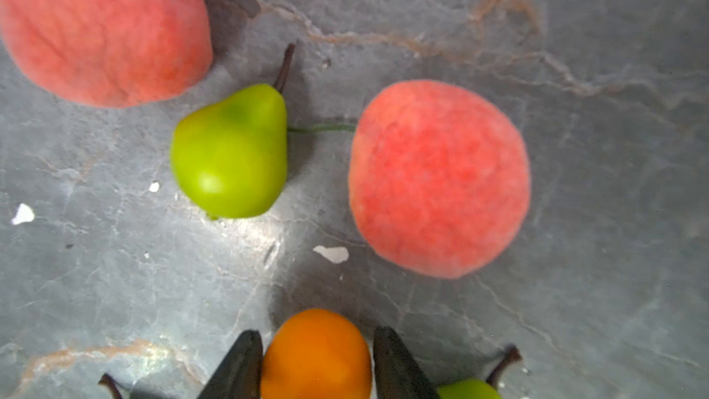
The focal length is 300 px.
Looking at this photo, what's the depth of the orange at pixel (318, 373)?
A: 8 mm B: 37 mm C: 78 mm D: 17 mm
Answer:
C
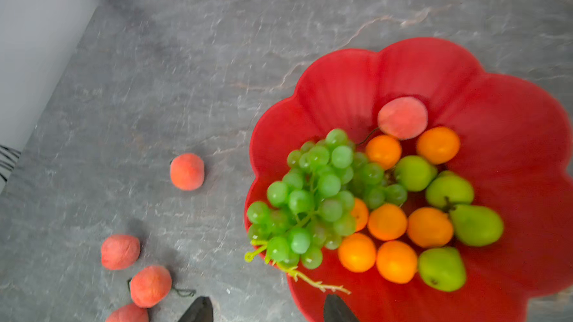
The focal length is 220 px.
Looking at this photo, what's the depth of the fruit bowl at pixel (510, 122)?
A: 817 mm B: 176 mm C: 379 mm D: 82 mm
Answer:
B
